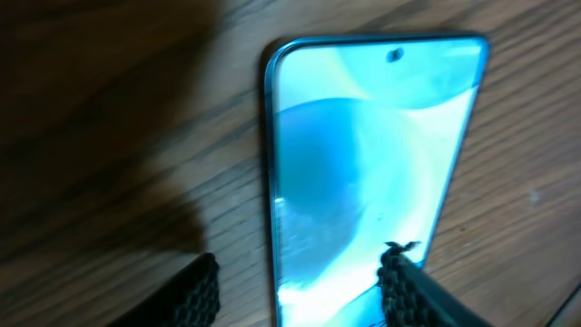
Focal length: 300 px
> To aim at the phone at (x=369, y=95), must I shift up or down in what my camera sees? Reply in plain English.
From the wrist cam's viewpoint, getting the tool on the phone means going up.
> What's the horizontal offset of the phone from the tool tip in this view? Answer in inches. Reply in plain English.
Measured sideways from the fingers, the position of the phone is 0.9 inches right.
